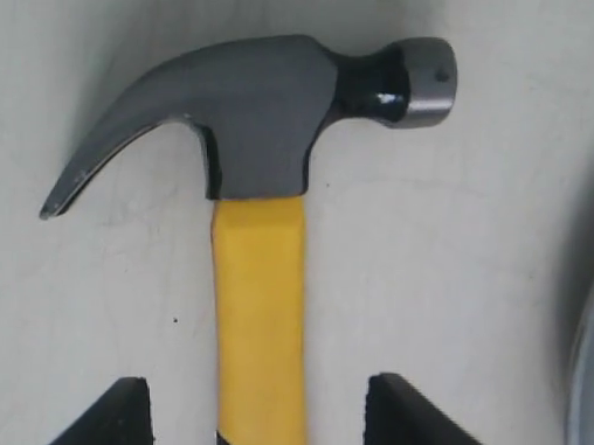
Up-down offset from the TCP line to the hammer, per the wrist camera? Measure in cm.
6.1 centimeters up.
What's the along-axis gap between the gripper tips and the hammer? Measure in cm.
3.7 centimeters from the fingertips.
